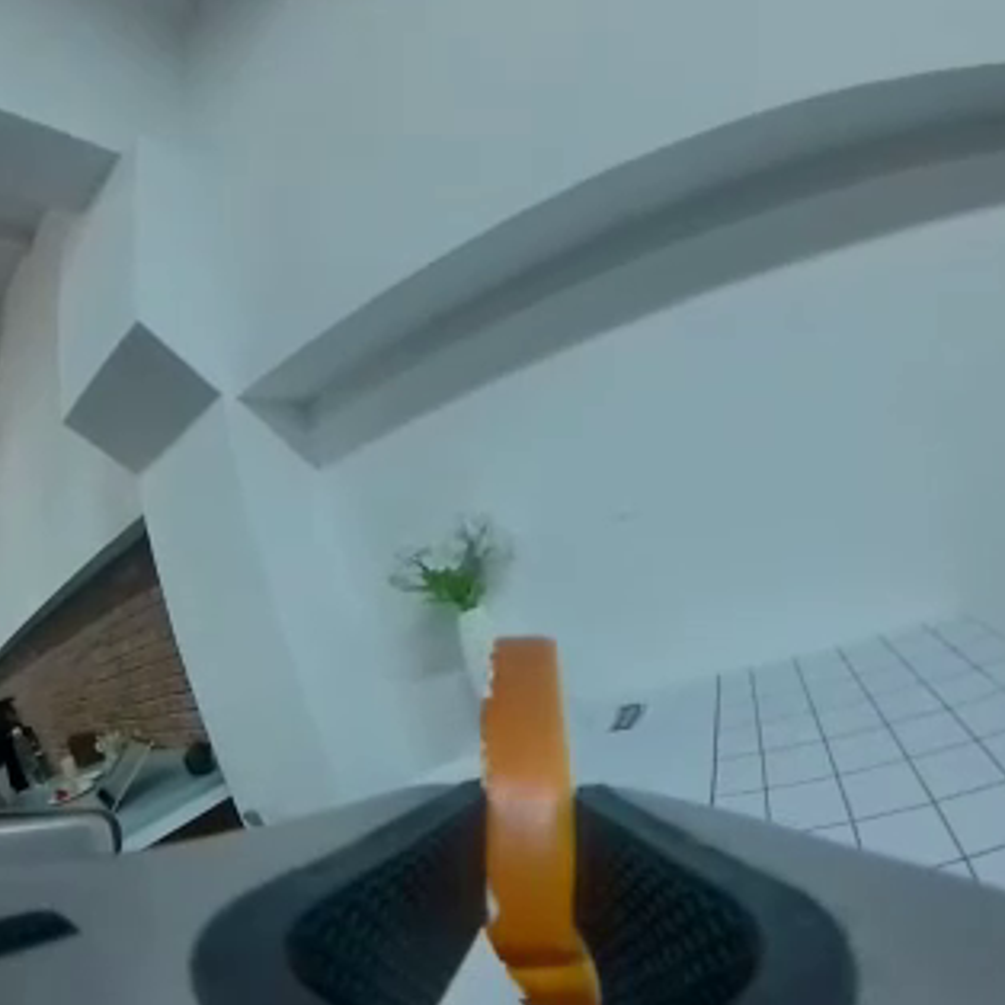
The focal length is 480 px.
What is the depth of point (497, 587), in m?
0.85
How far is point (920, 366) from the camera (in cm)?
57.4
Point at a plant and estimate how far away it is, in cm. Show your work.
Position in the image: (456, 574)
Opposite edges: (432, 600), (469, 518)
Apparent size = sqrt((469 - 432)^2 + (600 - 518)^2) = 90 px
Actual size ≈ 14.6 cm
Depth = focal length * actual size / apparent size = 480 * 14.6 / 90 = 77.9 cm
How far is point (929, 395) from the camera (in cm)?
57.4
